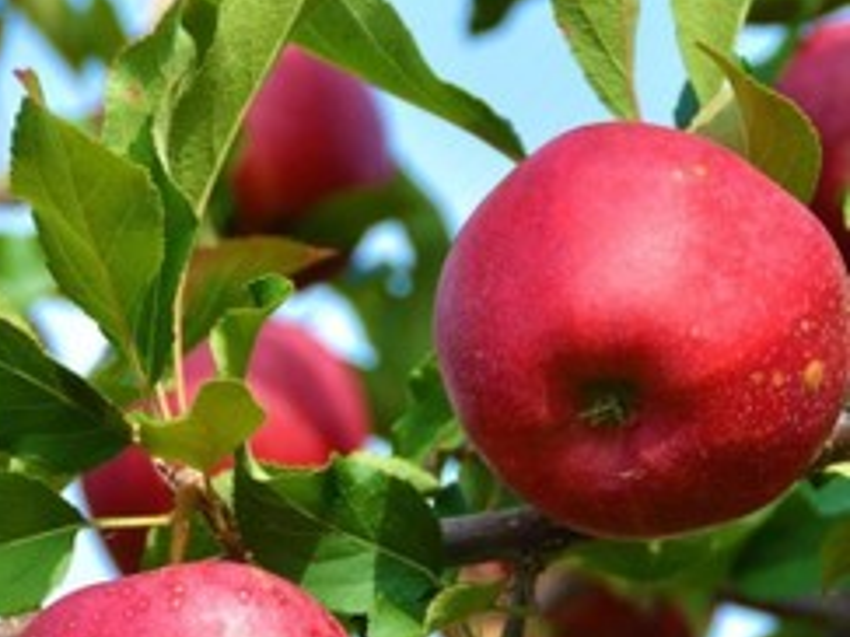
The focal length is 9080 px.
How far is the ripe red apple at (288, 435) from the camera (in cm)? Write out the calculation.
Edges: (85, 504), (348, 361)
Actual size ≈ 6.3 cm
Apparent size = sqrt((348 - 85)^2 + (504 - 361)^2) = 299 px
Distance from the camera = focal length * actual size / apparent size = 9080 * 6.3 / 299 = 191.3 cm
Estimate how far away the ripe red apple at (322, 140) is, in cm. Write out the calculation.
Edges: (290, 46), (290, 229)
Actual size ≈ 4.3 cm
Apparent size = 229 - 46 = 183 px
Distance from the camera = focal length * actual size / apparent size = 9080 * 4.3 / 183 = 213.4 cm
